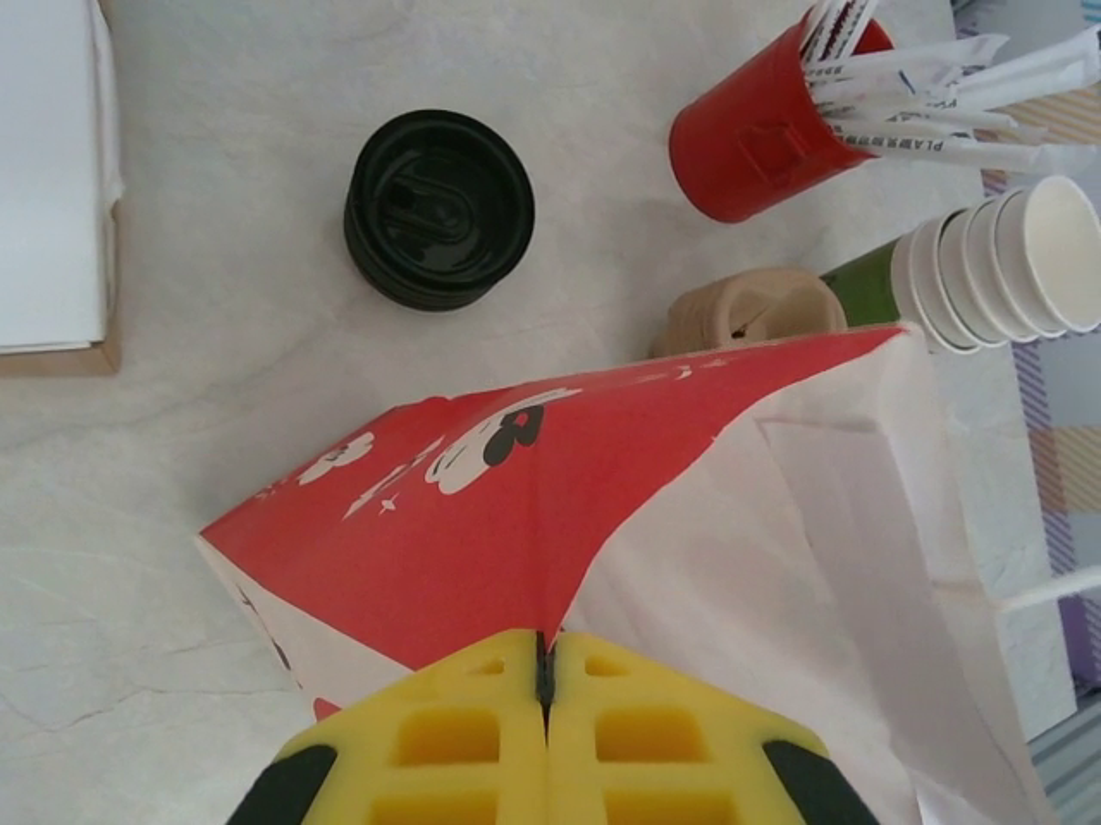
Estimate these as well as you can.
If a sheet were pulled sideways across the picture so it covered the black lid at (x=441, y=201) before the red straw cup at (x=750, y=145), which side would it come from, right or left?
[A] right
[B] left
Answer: B
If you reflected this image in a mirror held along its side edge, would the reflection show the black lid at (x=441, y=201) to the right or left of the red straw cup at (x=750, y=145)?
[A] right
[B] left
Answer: A
